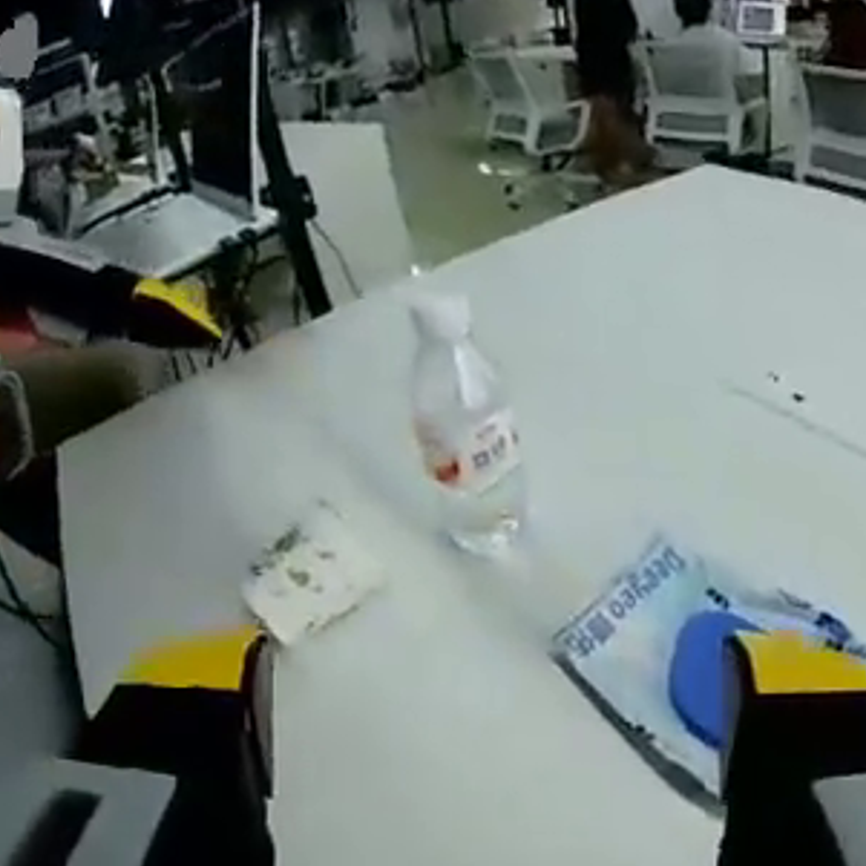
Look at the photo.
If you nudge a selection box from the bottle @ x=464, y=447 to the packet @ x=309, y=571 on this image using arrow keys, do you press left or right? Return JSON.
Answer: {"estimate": "left"}
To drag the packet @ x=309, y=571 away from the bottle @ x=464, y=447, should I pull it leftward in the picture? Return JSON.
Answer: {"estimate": "yes"}
